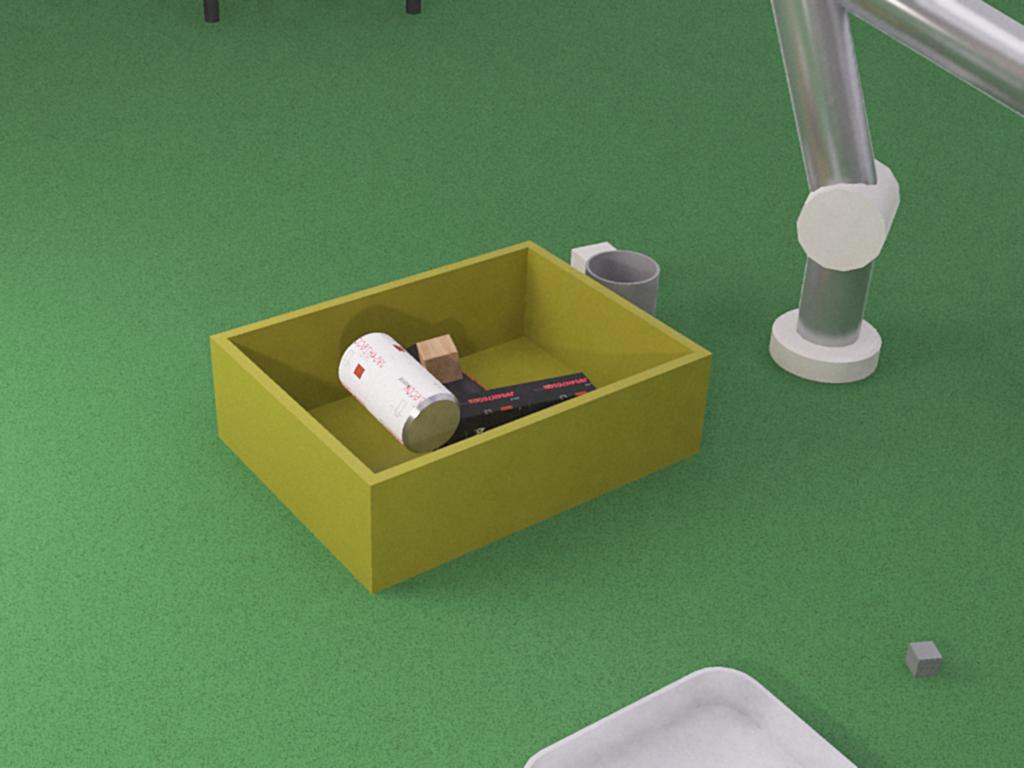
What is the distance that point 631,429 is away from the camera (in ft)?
4.490

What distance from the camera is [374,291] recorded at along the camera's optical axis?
1475 mm

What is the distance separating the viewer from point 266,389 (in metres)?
1.306

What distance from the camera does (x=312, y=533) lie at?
4.322 ft

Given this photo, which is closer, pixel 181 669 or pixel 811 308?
pixel 181 669

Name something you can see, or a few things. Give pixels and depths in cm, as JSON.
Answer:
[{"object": "can", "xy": [400, 392], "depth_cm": 129.1}, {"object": "block", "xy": [923, 659], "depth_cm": 117.3}]

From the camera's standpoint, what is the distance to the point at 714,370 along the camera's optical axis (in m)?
1.598

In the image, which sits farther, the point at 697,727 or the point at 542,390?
the point at 542,390

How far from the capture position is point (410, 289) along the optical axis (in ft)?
4.921

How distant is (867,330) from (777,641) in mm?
527

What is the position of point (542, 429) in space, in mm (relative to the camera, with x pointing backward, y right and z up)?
(-1287, 28, -42)

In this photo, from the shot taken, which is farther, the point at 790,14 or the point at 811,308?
the point at 811,308

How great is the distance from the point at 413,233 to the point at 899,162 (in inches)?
31.05

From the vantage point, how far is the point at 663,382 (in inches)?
53.76

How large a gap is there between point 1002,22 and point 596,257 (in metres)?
0.504

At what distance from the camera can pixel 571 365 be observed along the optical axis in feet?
5.177

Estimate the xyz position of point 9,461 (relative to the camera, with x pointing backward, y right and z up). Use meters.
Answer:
(-1.396, -0.503, -0.078)

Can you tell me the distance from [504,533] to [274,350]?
1.022ft
